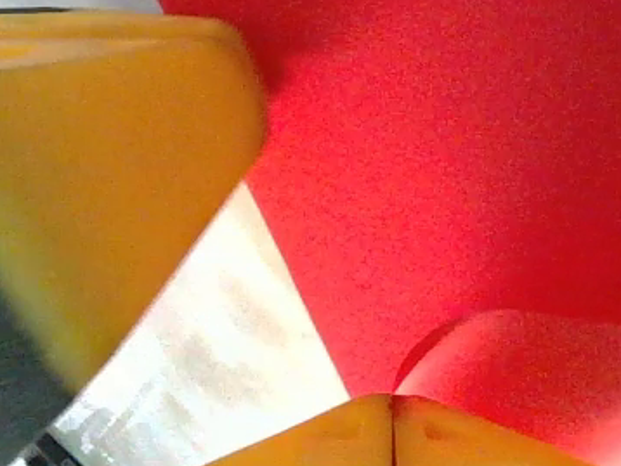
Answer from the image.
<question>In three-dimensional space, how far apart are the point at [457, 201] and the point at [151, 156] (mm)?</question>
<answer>39 mm</answer>
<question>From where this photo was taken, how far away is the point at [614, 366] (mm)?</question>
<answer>82 mm</answer>
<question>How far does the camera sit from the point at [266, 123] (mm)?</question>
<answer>91 mm</answer>
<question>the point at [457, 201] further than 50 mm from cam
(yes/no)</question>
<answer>Yes</answer>
